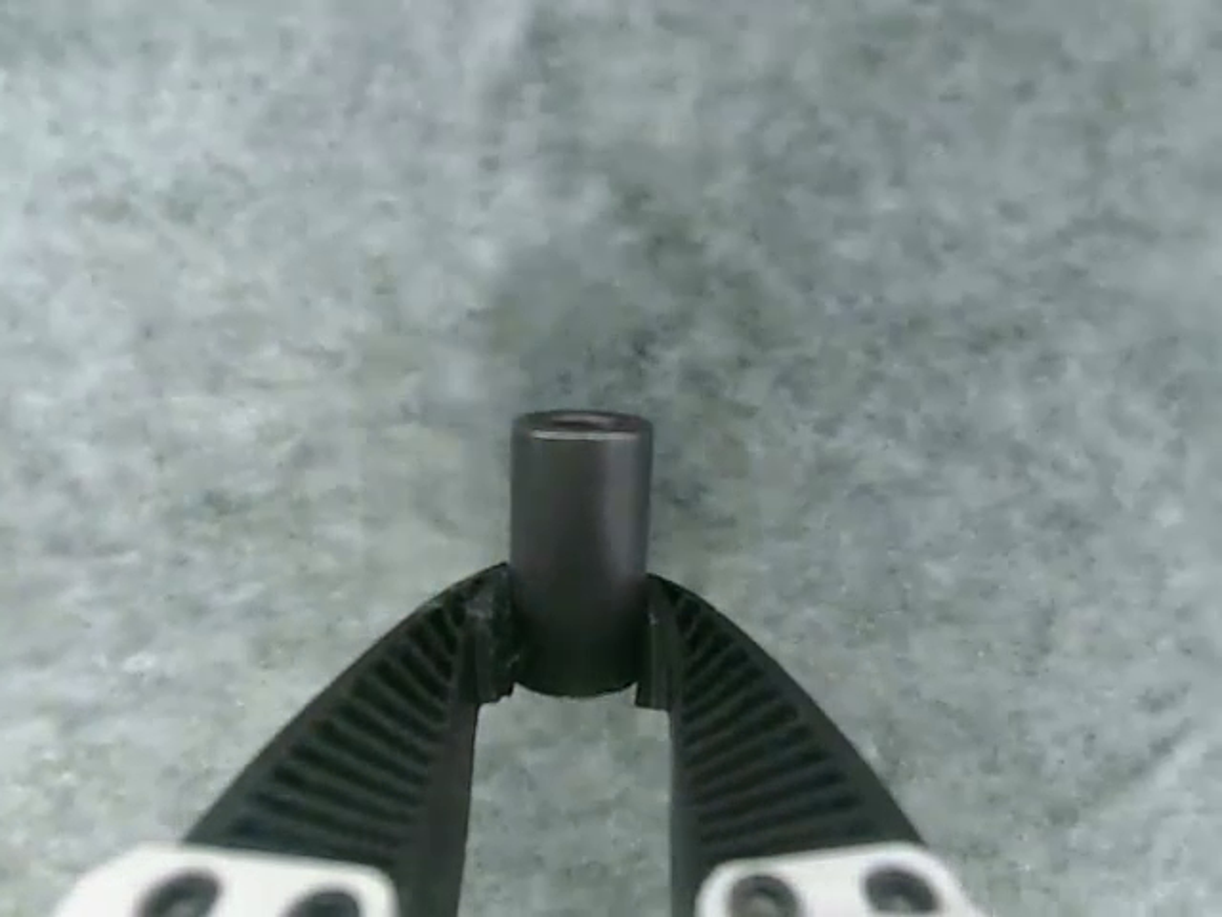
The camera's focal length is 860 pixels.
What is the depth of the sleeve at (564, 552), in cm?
11.4
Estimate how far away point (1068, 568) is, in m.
0.128
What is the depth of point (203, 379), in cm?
12.5
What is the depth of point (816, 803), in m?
0.085
